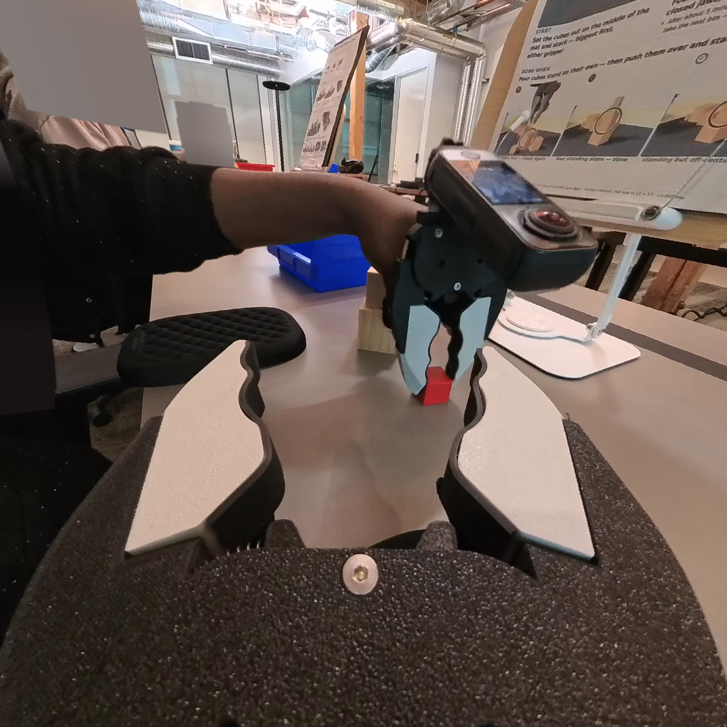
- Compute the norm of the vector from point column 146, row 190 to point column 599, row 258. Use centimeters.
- roughly 219.6 cm
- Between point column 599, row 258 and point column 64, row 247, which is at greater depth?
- point column 599, row 258
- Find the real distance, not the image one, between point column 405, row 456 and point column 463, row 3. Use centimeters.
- roughly 625.9 cm
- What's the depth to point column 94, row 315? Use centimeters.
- roughly 81.6 cm
